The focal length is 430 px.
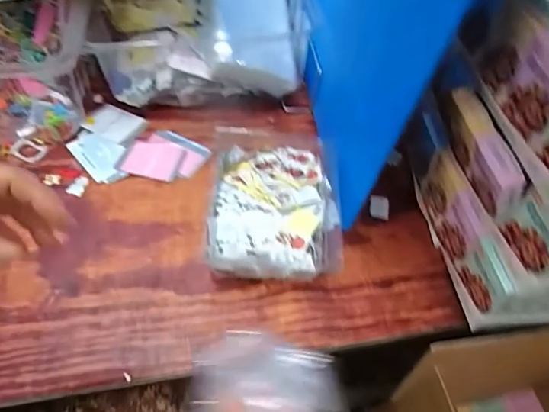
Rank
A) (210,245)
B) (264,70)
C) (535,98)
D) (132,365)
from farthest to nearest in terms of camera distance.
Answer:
(264,70)
(210,245)
(132,365)
(535,98)

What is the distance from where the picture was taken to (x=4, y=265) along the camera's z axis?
50.6 cm

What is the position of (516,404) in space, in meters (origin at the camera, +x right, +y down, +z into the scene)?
(0.437, 0.359, 0.774)

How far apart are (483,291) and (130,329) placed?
386mm

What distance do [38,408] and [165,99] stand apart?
444 mm

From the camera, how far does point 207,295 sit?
19.90 inches

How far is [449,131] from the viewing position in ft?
1.662

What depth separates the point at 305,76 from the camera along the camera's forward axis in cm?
68.3

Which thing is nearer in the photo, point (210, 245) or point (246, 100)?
point (210, 245)

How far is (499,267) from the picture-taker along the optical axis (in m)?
0.435

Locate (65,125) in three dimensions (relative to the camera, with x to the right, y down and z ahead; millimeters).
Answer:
(-305, -117, 625)

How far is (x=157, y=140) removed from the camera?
64.4cm

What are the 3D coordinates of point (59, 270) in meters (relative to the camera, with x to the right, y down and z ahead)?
(-0.258, 0.077, 0.513)

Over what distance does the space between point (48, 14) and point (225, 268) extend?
1.563 ft

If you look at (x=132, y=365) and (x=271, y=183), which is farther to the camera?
(x=271, y=183)

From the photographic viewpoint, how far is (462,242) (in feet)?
1.627

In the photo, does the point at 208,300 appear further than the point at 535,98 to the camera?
Yes

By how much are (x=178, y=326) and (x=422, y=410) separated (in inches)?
14.14

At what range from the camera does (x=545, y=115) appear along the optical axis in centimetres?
34.9

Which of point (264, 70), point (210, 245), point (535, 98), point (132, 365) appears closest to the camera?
point (535, 98)

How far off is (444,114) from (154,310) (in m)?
0.408

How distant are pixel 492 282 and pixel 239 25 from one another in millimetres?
550

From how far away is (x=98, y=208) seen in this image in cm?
57.3
